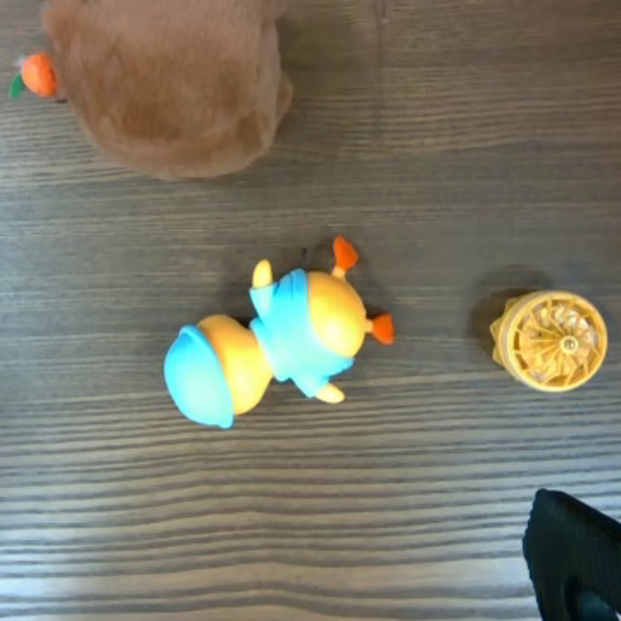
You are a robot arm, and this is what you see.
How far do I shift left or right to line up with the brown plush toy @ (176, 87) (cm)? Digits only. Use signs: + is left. +3.1
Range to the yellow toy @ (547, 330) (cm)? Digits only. 27.6
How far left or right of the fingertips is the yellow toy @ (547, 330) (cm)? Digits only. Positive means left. -14.5
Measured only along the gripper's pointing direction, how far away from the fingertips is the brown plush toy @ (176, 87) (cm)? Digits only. 15.9
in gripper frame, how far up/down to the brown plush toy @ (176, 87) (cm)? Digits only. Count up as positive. +6.0
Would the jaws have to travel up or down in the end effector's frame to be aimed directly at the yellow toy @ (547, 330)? down
